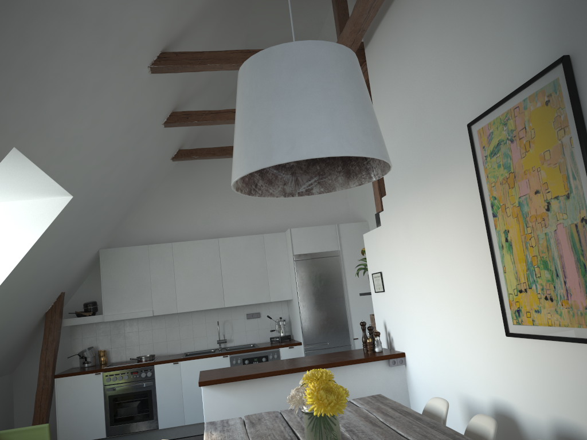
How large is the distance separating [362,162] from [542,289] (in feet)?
3.37

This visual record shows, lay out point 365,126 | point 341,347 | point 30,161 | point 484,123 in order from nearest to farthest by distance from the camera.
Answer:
1. point 365,126
2. point 484,123
3. point 30,161
4. point 341,347

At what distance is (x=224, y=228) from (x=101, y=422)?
9.41ft

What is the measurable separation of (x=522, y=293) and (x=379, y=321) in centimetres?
232

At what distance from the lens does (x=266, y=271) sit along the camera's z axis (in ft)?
22.1

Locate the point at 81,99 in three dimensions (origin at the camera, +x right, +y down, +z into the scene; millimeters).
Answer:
(-1484, -845, 3561)

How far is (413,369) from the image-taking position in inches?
159

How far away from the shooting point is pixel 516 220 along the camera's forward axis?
252 cm

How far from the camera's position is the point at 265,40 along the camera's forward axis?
654cm

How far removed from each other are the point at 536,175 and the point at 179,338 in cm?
554

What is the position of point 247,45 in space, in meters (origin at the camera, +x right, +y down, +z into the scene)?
(-0.60, -2.27, 6.61)

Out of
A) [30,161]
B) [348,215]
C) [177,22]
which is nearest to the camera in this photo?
[30,161]

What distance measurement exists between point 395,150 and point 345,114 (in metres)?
2.15

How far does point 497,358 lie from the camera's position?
2835 mm

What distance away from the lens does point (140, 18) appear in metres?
3.59

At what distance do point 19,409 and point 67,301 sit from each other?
1.42m

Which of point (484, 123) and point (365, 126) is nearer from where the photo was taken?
point (365, 126)

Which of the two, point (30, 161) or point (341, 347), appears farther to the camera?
point (341, 347)

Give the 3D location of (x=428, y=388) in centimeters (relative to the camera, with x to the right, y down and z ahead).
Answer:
(101, 126, 379)

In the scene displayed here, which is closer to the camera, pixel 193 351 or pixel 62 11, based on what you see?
pixel 62 11

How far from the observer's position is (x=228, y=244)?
6.72 meters

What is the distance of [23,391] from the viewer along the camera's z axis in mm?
6438

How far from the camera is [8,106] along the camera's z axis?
285 centimetres
